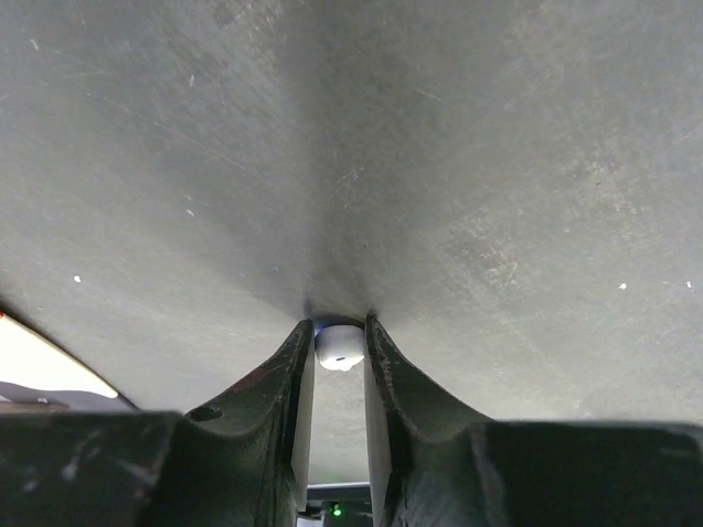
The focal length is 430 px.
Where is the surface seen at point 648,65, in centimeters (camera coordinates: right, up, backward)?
(4.8, 3.2, -7.0)

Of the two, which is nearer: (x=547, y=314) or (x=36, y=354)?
(x=547, y=314)

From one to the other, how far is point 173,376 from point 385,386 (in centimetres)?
15.7

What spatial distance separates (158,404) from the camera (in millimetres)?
249

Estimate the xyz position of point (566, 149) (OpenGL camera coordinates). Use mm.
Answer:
(42, 22, -84)

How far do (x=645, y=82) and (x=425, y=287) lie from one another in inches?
2.83

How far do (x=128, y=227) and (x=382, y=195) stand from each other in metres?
0.07

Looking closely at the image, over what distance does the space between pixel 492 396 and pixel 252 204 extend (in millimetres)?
140

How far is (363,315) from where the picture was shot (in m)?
0.14

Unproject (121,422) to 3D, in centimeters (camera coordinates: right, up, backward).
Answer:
(-1.8, -1.3, -3.4)

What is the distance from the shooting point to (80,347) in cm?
19.3

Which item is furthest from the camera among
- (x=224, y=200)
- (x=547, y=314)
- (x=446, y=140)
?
(x=547, y=314)

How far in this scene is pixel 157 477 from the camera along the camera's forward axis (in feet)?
0.10

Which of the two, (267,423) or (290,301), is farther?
(290,301)

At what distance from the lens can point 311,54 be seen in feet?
0.24

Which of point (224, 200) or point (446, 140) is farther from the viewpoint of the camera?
point (224, 200)

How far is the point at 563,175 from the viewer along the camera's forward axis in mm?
90

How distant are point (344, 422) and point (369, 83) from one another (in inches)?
8.00

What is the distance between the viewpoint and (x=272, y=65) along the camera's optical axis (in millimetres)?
77

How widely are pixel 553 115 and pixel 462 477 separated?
7.0cm

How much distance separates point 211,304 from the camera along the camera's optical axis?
148mm

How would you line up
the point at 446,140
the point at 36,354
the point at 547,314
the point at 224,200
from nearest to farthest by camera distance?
the point at 446,140 → the point at 224,200 → the point at 547,314 → the point at 36,354

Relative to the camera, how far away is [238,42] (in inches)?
2.91
